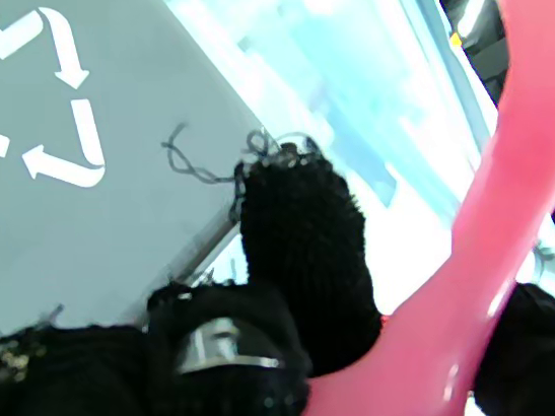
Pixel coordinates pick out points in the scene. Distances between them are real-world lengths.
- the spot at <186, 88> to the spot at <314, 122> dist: 0.546 m
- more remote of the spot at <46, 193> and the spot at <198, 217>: The spot at <198, 217>
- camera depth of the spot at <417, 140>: 1.022 m
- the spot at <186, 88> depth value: 0.279 m
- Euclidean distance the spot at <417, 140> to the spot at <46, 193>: 0.874 m
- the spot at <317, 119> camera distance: 0.821 m
